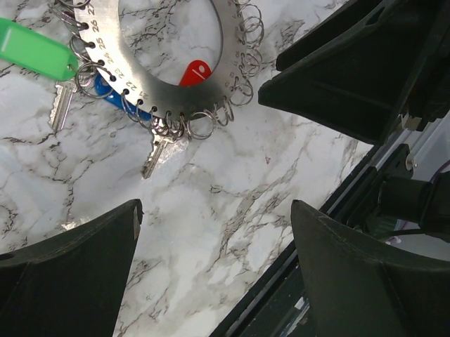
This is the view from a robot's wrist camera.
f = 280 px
| closer to TCP (the blue key @ (102, 88)/the green-tagged key @ (25, 48)) | blue key |
